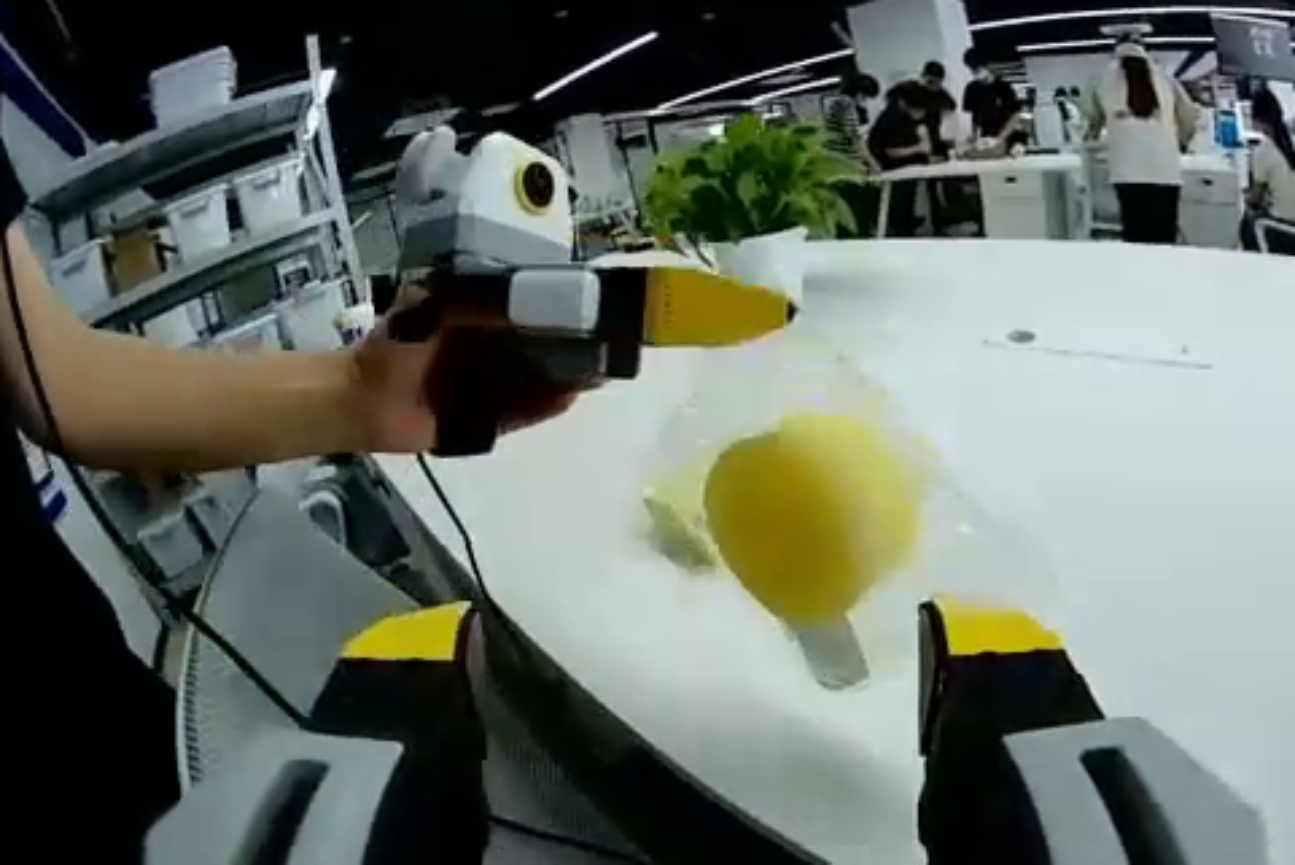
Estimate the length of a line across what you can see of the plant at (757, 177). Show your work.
Physical size ≈ 34.2 cm
Opposite edges: (650, 177), (857, 177)
Apparent size = 857 − 650 = 207 px
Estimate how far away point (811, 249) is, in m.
1.349
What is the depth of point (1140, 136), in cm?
178.4
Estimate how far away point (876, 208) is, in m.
3.858
